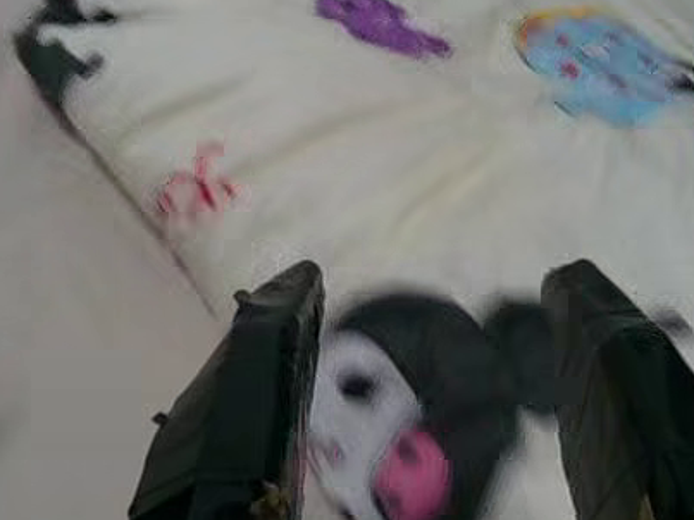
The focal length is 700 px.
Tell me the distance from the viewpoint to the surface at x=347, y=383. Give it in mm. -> 335mm
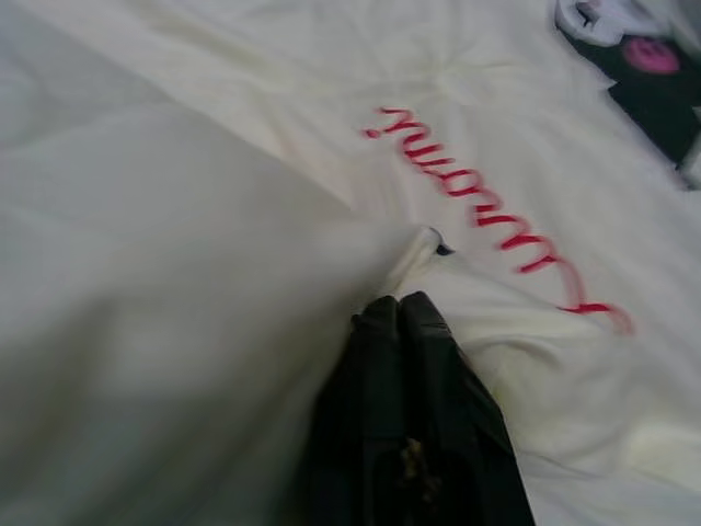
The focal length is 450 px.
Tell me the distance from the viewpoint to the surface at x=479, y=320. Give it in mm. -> 100mm
